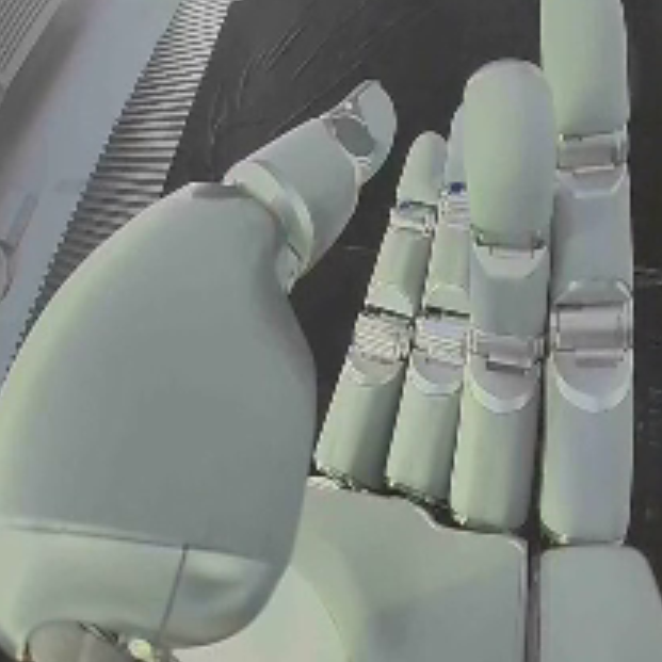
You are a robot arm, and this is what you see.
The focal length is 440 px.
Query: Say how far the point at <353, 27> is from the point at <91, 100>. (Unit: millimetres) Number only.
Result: 1130
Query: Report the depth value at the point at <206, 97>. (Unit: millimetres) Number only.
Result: 1122
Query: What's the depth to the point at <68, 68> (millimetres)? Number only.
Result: 1543
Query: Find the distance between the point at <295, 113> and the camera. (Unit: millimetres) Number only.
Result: 958
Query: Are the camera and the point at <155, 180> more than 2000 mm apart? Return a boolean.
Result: False
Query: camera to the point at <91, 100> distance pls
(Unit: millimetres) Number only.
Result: 1447
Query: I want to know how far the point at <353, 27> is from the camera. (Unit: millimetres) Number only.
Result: 978
